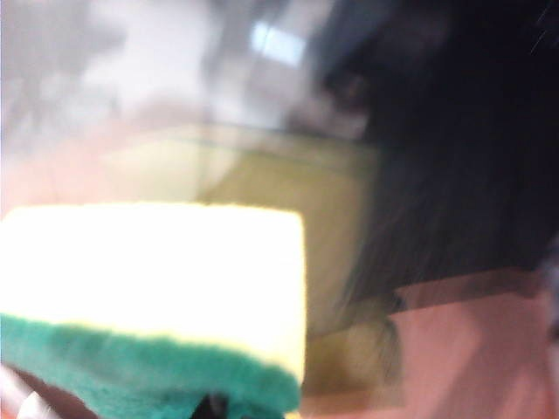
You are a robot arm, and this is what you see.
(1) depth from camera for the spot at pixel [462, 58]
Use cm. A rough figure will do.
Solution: 66
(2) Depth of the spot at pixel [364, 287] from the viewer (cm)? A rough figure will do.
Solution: 67
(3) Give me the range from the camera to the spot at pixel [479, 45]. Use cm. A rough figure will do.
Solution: 65
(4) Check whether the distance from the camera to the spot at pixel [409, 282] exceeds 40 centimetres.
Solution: yes
